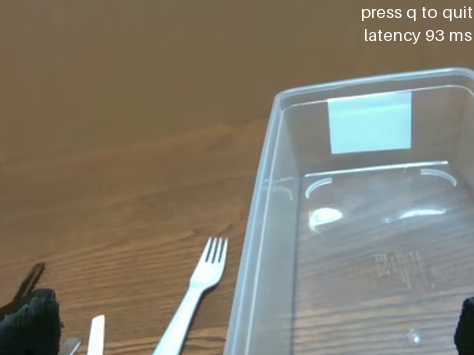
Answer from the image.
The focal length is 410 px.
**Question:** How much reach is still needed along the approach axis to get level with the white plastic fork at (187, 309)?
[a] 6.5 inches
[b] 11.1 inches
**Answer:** [a] 6.5 inches

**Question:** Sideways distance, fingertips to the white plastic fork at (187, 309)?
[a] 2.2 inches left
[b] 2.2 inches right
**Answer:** [a] 2.2 inches left

